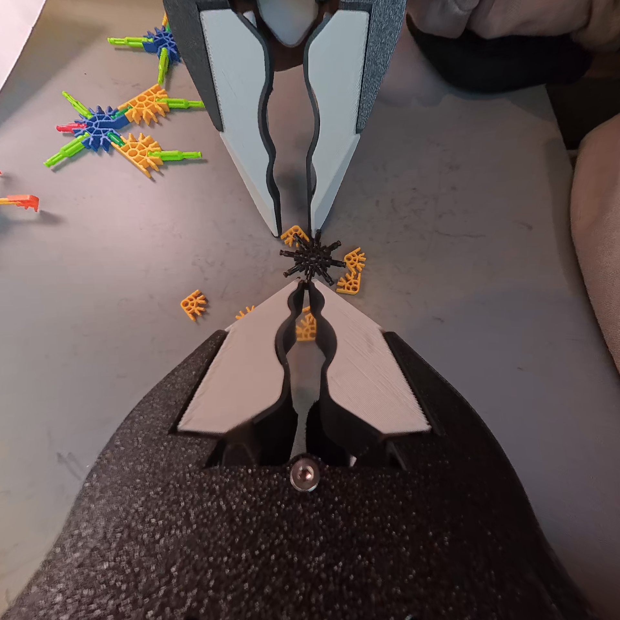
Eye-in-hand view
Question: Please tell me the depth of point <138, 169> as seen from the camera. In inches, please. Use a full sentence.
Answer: In this image, the depth of point <138, 169> is roughly 7.5 inches.

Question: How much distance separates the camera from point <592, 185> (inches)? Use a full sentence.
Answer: In this image, the depth of point <592, 185> is roughly 7.3 inches.

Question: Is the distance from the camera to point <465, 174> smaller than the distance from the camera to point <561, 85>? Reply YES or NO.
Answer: YES

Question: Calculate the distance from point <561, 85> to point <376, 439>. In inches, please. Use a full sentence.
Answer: A string stretched from point <561, 85> to point <376, 439> would measure 14.3 inches.

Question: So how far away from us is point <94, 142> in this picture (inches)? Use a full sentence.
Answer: The distance from the camera to point <94, 142> comes out to 7.5 inches.

